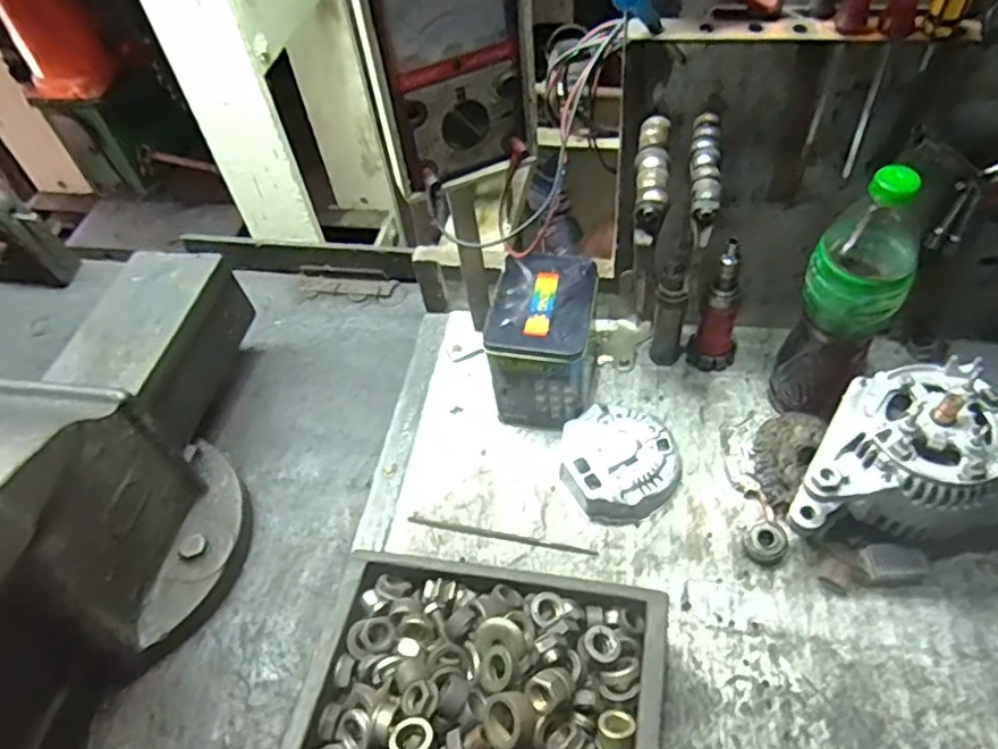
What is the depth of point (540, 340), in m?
0.659
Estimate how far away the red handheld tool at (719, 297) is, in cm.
70.9
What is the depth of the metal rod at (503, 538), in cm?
65.5
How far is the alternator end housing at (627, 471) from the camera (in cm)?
67.2
